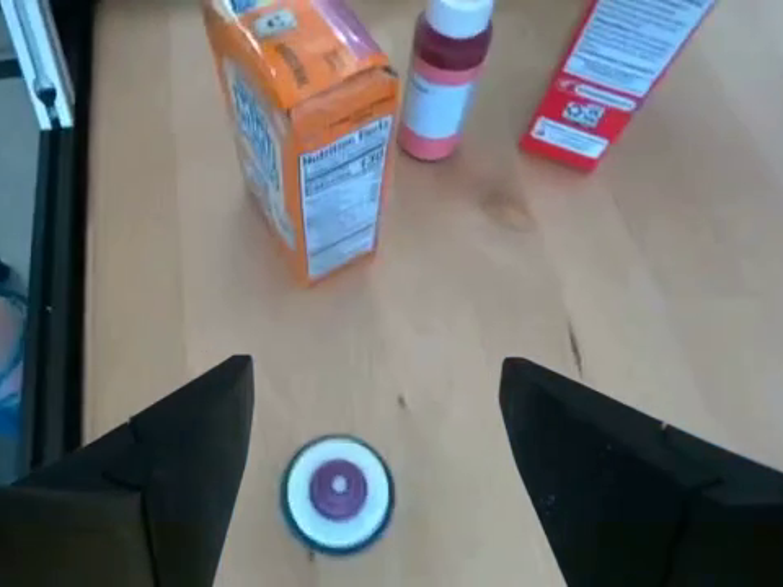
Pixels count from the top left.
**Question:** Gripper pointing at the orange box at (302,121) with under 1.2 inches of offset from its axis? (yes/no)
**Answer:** no

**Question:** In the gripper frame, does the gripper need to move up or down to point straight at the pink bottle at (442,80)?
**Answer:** up

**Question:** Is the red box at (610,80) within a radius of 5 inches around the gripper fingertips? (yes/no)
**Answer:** no

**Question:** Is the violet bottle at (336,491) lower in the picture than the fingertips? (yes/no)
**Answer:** yes

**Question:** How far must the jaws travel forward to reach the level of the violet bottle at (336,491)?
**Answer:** approx. 0.5 inches

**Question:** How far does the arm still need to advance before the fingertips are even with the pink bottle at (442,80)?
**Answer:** approx. 6.6 inches

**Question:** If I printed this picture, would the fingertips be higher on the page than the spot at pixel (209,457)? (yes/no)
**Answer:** yes

